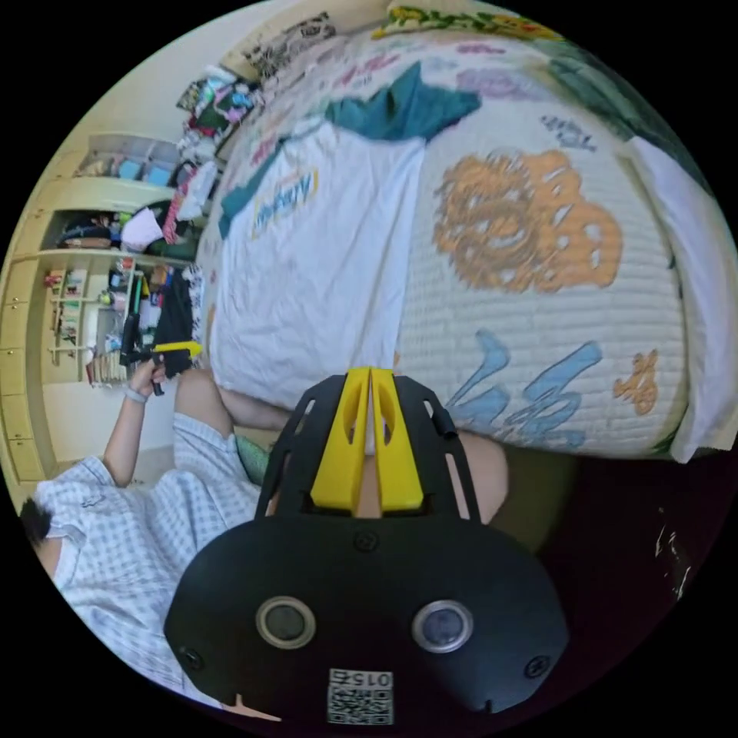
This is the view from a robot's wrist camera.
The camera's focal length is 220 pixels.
[request] What is the distance between the camera and point (468,280)? Report lengths in meters. Roughly is fine.
[reply] ~0.17 meters
[request] What is the depth value of point (557,353)? Report lengths in meters. Roughly is fine.
[reply] ~0.14 meters
[request] For this image, determine the depth of point (499,223). Report lengths in meters. Roughly is fine.
[reply] ~0.15 meters
[request] Which is nearer to the camera, would you say: point (274,299) or point (417,433)?
[reply] point (417,433)
[request] What's the z-distance of point (221,446) from the camera? Report lengths in meters. Roughly is fine.
[reply] ~0.42 meters
[request] Give the depth of point (178,425) relative to the camera. Report lengths in meters. Roughly is fine.
[reply] ~0.42 meters
[request] Distance between point (221,446) and point (499,223) please
Report lengths in meters. Roughly is fine.
[reply] ~0.62 meters
[request] Give an estimate of the distance between point (178,425) and point (557,353). Report lengths in meters. Roughly is fine.
[reply] ~0.71 meters
